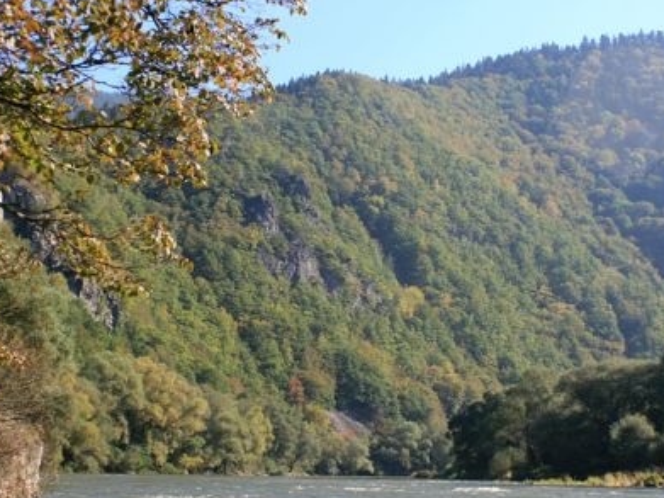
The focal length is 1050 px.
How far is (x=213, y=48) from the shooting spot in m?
10.0

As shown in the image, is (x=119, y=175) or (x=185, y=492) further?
(x=185, y=492)

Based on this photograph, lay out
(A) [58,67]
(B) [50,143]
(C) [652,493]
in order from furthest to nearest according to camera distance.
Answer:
(C) [652,493] > (B) [50,143] > (A) [58,67]

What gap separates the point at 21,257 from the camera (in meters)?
20.1

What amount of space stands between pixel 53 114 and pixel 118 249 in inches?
111

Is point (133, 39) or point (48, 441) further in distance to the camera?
point (48, 441)

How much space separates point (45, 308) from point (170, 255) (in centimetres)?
4241

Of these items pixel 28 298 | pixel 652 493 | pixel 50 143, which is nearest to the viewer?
pixel 50 143

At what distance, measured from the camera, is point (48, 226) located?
10261 millimetres

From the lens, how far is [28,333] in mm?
49816

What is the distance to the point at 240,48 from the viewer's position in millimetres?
10242

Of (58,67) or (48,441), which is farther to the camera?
(48,441)

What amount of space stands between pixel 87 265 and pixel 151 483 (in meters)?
68.0

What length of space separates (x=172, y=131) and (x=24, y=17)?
238cm

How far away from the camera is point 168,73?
9.65 m

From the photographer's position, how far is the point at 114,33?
8628 mm

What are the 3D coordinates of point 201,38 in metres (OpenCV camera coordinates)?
(-1.21, -1.96, 9.83)

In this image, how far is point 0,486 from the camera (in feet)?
126

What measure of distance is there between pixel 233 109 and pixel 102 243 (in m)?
1.88

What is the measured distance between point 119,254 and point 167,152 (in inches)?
141

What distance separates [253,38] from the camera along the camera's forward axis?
1082cm

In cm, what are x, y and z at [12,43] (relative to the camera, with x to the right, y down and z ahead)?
(-236, -152, 790)

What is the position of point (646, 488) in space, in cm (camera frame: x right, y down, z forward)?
(2157, 1644, 7115)
